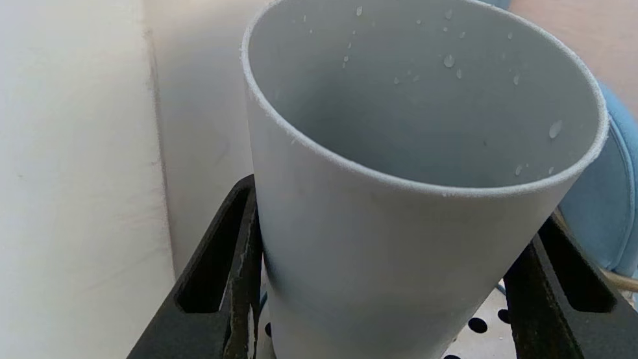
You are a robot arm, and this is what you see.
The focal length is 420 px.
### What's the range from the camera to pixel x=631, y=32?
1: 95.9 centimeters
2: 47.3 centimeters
1

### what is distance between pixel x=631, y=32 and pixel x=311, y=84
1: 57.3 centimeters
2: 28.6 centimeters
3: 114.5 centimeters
3

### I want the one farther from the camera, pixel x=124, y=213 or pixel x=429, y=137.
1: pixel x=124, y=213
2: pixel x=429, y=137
2

